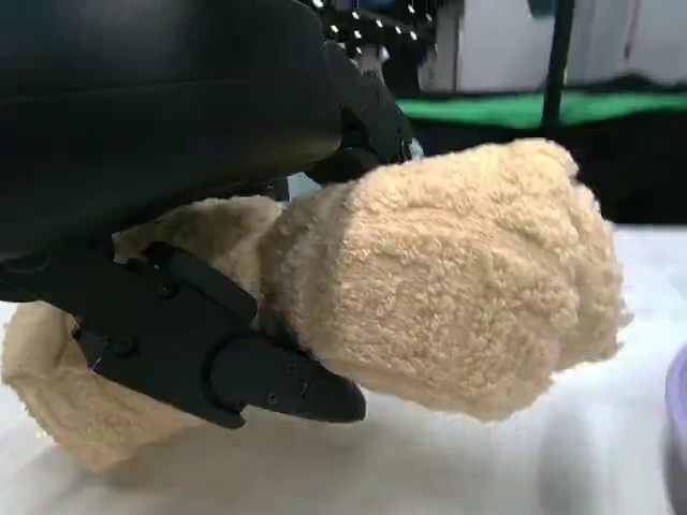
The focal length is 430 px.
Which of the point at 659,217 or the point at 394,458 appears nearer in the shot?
the point at 394,458

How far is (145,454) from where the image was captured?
0.153 metres

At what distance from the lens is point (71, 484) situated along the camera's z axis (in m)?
0.142

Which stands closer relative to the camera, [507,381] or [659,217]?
[507,381]

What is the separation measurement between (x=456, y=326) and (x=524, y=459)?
85 millimetres

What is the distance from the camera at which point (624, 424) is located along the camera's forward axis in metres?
0.153

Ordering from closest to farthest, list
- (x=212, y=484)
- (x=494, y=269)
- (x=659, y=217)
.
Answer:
(x=494, y=269) < (x=212, y=484) < (x=659, y=217)

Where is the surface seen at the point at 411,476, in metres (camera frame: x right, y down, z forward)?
(0.020, 0.072, 0.137)

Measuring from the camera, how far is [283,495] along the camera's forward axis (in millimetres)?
134

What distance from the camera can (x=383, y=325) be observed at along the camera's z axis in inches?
3.56

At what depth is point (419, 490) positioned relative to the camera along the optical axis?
0.132m

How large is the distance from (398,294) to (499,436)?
0.316 ft

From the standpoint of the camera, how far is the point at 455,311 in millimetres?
86

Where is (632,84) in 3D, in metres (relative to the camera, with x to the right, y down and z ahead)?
(0.588, -0.365, 0.867)

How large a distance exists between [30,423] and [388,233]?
179mm

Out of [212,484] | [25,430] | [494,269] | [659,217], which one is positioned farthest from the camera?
[659,217]

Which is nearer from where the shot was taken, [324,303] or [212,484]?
[324,303]

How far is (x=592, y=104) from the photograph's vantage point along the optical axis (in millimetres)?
671

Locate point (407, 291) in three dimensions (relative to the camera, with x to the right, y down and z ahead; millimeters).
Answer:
(12, 7, 88)

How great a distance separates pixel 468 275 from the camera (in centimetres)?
8.4

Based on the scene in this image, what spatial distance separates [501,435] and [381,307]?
95 millimetres

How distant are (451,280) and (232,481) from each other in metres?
0.107

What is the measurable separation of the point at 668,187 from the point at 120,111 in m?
0.715
